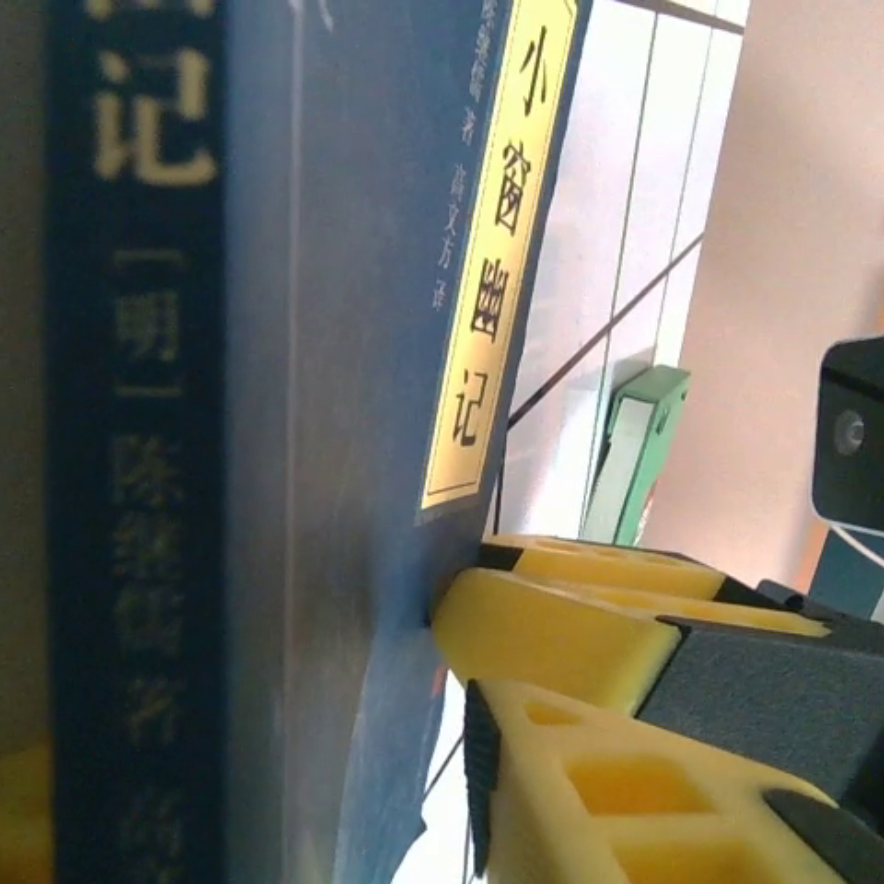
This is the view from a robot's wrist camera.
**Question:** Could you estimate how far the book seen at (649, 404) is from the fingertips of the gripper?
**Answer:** Close to 22.8 centimeters.

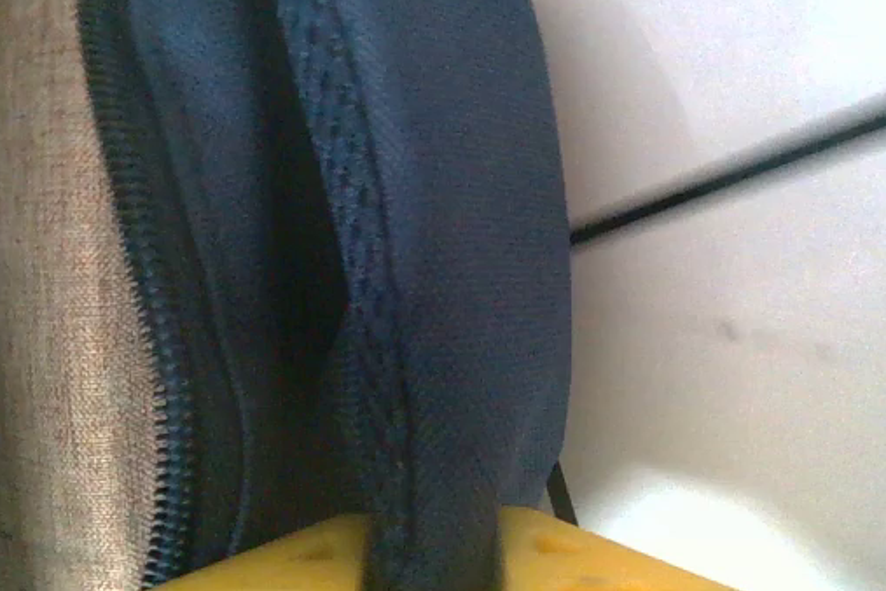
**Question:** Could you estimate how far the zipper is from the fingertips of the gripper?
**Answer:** Close to 3.3 centimeters.

